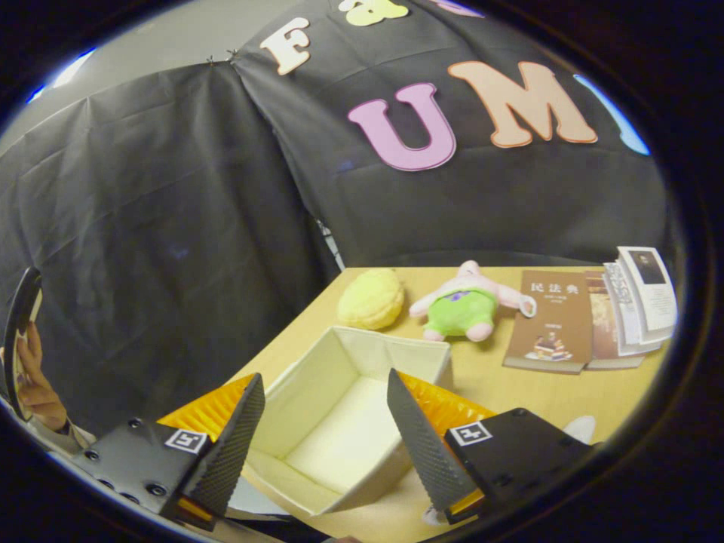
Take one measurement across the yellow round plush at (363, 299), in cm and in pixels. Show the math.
Actual size ≈ 15.5 cm
Opposite edges: (338, 299), (406, 299)
Size in the image = 406 - 338 = 68 px
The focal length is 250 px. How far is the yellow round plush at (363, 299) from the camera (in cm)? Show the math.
Depth = focal length × actual size / size in the image = 250 × 15.5 / 68 = 57.0 cm
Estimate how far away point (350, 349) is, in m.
0.376
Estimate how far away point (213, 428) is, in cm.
7.6
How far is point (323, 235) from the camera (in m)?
1.038
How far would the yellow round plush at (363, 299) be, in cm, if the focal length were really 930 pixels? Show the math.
Depth = focal length × actual size / size in the image = 930 × 15.5 / 68 = 212.0 cm
